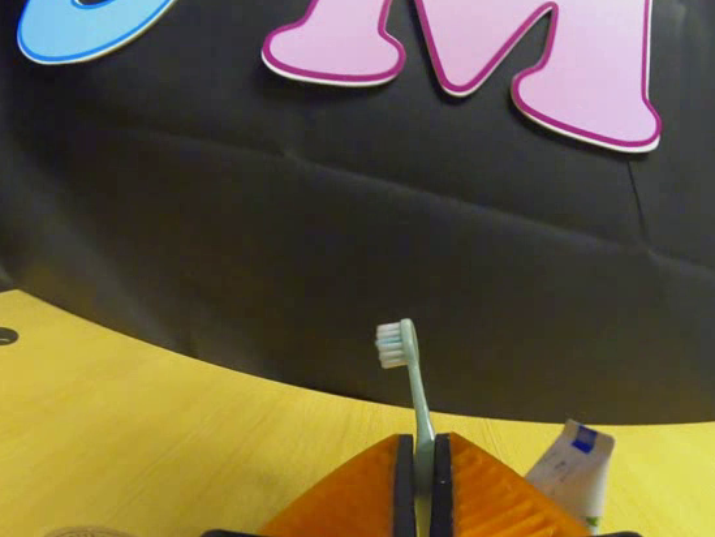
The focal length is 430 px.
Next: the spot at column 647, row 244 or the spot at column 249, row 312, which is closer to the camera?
the spot at column 647, row 244

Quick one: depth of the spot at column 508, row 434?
38.9 cm

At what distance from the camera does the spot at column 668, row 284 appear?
32.9 cm

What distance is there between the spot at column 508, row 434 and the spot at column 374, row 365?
16.7 cm

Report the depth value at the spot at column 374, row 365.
40.7 cm

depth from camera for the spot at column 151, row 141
35.4 cm

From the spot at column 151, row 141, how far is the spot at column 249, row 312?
21.4 cm

